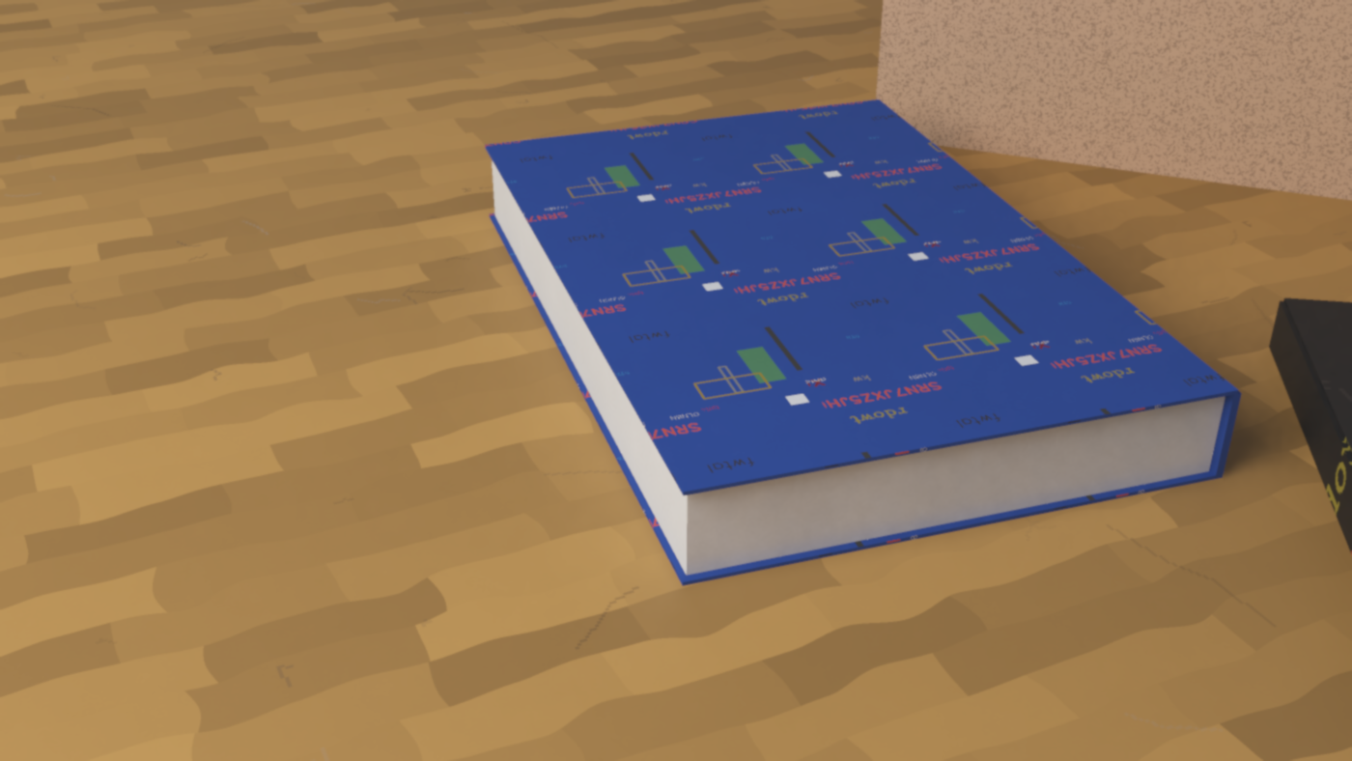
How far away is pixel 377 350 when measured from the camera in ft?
1.321

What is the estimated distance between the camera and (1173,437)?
0.345 m

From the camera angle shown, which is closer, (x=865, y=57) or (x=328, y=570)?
(x=328, y=570)

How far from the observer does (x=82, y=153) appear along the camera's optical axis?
1.697 feet

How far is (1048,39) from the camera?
0.496 metres

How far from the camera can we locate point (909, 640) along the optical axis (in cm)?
30.4

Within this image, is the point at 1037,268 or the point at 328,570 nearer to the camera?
the point at 328,570

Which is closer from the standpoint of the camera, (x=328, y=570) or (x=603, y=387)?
(x=328, y=570)

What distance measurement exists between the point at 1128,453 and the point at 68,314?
0.281m

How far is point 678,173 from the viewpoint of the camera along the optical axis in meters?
0.444

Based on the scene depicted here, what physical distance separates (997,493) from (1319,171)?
223mm

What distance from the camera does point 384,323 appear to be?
0.415 m

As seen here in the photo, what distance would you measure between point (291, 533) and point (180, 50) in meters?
0.340

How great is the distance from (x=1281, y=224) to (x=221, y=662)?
34.3cm

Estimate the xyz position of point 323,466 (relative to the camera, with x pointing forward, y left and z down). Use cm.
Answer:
(35.6, 8.2, 2.0)

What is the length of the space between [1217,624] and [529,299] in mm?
205

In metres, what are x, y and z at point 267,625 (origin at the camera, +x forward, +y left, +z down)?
(0.307, 0.082, 0.049)

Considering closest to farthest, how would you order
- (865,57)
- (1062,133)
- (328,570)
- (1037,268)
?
(328,570)
(1037,268)
(1062,133)
(865,57)

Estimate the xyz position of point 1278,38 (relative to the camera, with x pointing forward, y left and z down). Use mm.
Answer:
(472, -186, -106)

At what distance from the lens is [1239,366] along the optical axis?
15.65 inches

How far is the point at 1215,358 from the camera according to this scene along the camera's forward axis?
0.401 meters

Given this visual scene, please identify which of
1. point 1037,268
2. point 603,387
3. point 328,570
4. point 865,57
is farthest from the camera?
point 865,57

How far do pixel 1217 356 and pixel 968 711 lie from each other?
16.0cm
